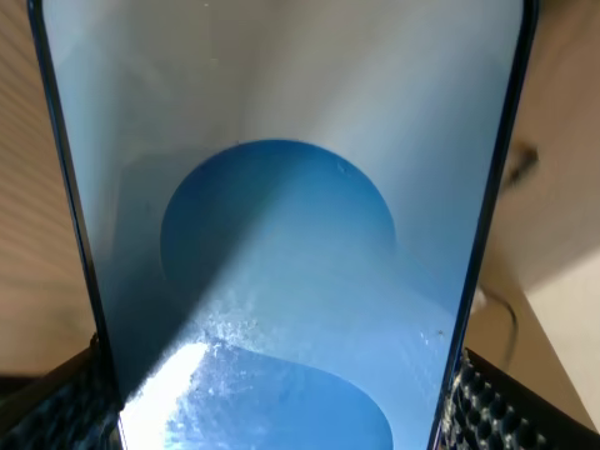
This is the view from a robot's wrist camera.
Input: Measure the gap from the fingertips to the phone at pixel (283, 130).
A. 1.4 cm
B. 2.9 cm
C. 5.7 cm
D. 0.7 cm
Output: C.
